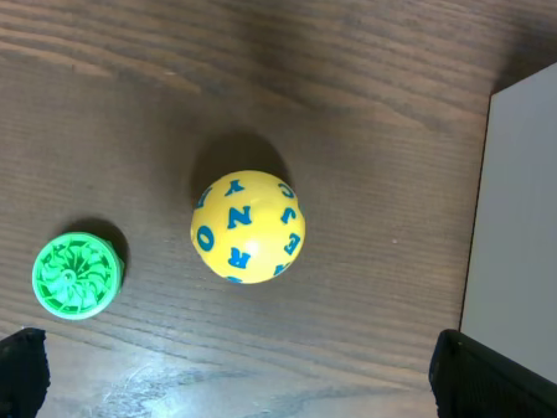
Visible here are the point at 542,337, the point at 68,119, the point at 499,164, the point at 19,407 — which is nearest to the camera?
the point at 19,407

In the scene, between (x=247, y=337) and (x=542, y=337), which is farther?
(x=247, y=337)

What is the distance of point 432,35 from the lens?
0.306 m

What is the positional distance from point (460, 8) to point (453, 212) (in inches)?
5.99

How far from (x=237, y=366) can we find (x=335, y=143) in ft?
0.543

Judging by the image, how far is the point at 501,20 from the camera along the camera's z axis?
0.317 metres

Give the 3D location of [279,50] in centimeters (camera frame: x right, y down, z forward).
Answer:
(0.0, -11.2, 28.6)

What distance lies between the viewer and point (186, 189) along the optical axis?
267mm

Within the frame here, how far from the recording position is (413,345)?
0.285 meters

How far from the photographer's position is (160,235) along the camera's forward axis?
262mm

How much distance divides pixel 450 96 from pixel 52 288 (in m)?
0.299

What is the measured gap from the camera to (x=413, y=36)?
30.4 cm

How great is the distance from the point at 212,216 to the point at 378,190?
0.131m

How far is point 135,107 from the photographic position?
0.266 meters

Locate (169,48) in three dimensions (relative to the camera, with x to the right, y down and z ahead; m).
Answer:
(-0.076, -0.111, 0.273)

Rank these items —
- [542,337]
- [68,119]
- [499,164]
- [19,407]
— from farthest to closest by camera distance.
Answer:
1. [499,164]
2. [68,119]
3. [542,337]
4. [19,407]

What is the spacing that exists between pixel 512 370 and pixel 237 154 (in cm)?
22.1

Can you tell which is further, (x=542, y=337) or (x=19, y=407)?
(x=542, y=337)

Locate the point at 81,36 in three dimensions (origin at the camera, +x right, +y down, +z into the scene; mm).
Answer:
(-136, -119, 263)

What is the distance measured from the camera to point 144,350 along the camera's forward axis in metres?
0.254

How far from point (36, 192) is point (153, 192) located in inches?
3.03

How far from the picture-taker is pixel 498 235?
0.270 metres

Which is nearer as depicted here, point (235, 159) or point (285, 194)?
point (285, 194)
